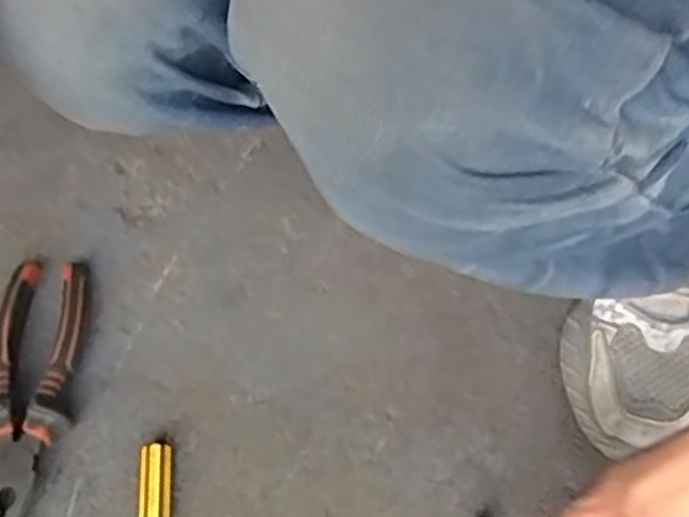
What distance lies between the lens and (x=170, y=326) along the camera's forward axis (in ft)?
1.84

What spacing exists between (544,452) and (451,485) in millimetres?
67

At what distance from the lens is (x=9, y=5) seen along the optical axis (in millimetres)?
269

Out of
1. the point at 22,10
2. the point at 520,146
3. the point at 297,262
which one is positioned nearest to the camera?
the point at 520,146

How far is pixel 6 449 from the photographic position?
49.0 cm

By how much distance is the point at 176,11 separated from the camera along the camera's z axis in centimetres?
26.0

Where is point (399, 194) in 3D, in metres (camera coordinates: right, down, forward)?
(0.015, -0.018, 0.225)

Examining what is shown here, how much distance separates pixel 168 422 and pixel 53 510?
0.09m

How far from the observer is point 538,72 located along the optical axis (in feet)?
0.67

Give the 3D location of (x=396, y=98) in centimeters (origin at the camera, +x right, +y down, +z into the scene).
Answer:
(1.3, -4.0, 20.5)

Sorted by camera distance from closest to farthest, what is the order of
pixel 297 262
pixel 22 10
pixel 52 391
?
pixel 22 10 < pixel 52 391 < pixel 297 262

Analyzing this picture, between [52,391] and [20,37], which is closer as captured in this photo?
[20,37]

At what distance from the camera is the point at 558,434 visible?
0.54 m

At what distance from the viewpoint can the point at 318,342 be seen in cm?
56.2

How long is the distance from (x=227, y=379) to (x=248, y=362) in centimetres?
1.8

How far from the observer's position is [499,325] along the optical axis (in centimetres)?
57.1

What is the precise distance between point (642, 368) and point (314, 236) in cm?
24.4

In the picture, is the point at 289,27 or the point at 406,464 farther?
the point at 406,464

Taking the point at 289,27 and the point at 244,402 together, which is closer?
the point at 289,27

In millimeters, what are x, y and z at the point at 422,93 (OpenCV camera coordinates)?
(19, -41, 204)

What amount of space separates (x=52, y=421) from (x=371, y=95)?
1.226 feet

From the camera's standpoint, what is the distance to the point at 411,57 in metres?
0.20

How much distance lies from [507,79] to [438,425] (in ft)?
1.20
